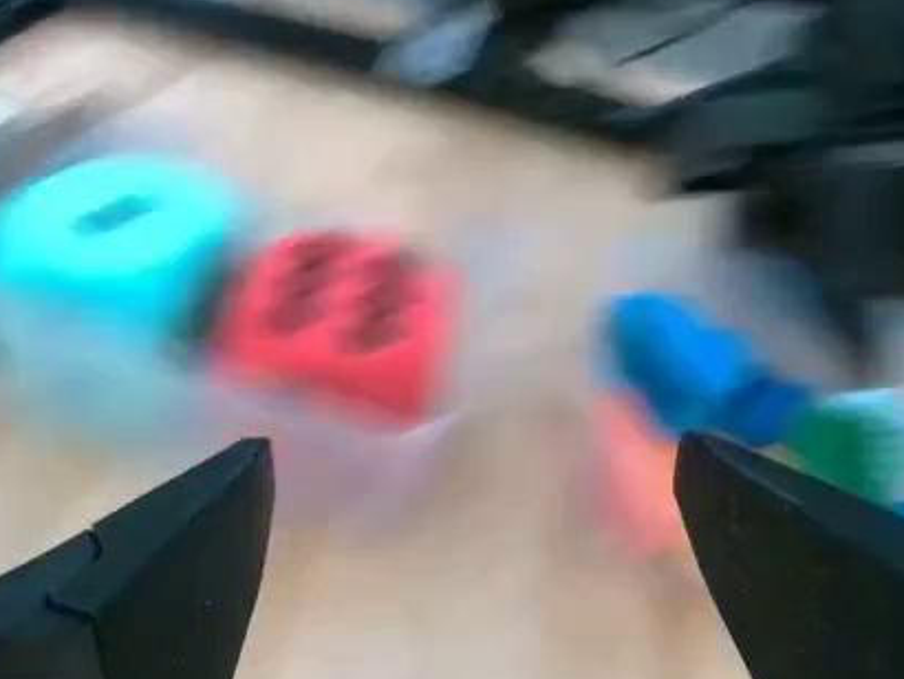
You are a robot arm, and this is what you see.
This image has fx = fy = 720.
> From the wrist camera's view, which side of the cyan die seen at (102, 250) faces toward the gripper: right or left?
Right.
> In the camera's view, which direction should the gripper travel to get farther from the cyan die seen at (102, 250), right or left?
Right.
